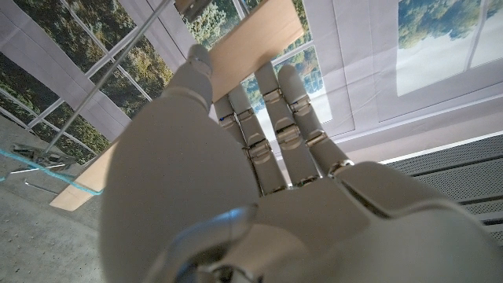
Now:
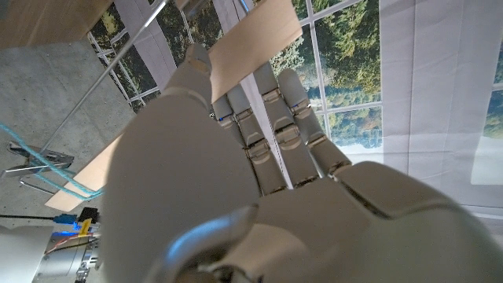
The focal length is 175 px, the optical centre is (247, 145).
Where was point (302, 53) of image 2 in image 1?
[222, 6]
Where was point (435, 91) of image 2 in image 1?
[355, 15]
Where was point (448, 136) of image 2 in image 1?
[373, 58]
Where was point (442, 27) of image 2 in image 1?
out of view
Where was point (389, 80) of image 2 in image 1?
[314, 15]
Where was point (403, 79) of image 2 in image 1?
[326, 10]
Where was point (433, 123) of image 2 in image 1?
[360, 49]
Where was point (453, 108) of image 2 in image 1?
[373, 29]
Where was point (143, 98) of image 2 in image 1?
[47, 119]
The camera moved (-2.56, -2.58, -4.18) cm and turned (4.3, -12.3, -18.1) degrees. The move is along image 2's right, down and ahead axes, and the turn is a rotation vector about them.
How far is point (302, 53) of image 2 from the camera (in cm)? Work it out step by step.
Same point in image 1: (222, 6)
Lens distortion: small, but non-square pixels can throw off triangulation
Depth ≈ 41.4 cm
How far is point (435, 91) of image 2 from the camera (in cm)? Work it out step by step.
Same point in image 1: (355, 15)
Lens distortion: small, but non-square pixels can throw off triangulation
Depth ≈ 34.0 cm
